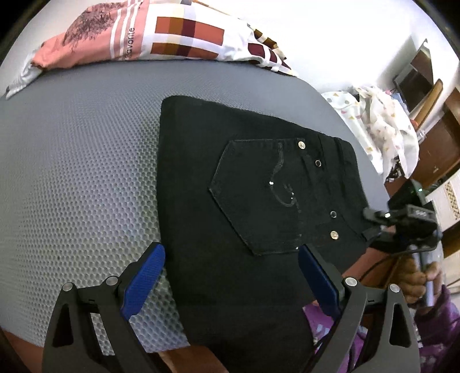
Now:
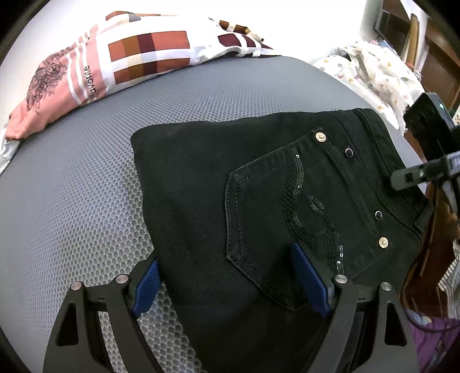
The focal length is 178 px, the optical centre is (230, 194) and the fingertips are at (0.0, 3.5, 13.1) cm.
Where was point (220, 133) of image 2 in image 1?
[231, 114]
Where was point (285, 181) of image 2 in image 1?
[269, 160]
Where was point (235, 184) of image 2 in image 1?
[232, 148]
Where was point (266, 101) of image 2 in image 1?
[268, 109]
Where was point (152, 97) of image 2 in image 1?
[175, 75]
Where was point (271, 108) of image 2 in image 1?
[271, 113]
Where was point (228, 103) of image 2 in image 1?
[237, 99]
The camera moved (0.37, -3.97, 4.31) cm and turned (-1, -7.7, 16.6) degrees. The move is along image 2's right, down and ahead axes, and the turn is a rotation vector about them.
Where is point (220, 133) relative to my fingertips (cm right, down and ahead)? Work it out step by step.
In image 1: (231, 114)
Lens distortion: too large to triangulate
Estimated depth ≈ 13.0 cm
Right of the camera = (x - centre x) × depth / focal length = (220 - 230) × 13.0 / 178 = -0.7 cm
Down from the camera = (y - centre y) × depth / focal length = (133 - 194) × 13.0 / 178 = -4.5 cm
Offset = (right, down, depth) - fingertips = (-0.7, -4.5, 13.0) - (0.0, 3.5, 13.1) = (-0.7, -8.0, -0.1) cm
Would the fingertips close on that exact spot? no
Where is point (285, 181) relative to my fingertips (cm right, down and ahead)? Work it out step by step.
In image 1: (269, 160)
Lens distortion: small
Without the rotation = (269, 160) rotated by (1, 7.7, -16.6) degrees = (282, 142)
Parallax in y = 142 - 181 = -39 px
Pixels from centre = 142 - 194 = -52 px
Depth = (focal length × move down - pixels from centre × move ahead) / parallax = (178 × (-3.97) - (-52) × 4.31) / (-39) = (-706.66 - (-224.12)) / (-39) = -482.54 / (-39) = 12.4 cm
Right of the camera ≈ 4.0 cm
Down from the camera ≈ -0.9 cm
Offset = (right, down, depth) - fingertips = (4.0, -0.9, 12.4) - (0.0, 3.5, 13.1) = (4.0, -4.4, -0.7) cm
Would the fingertips close on that exact spot? no
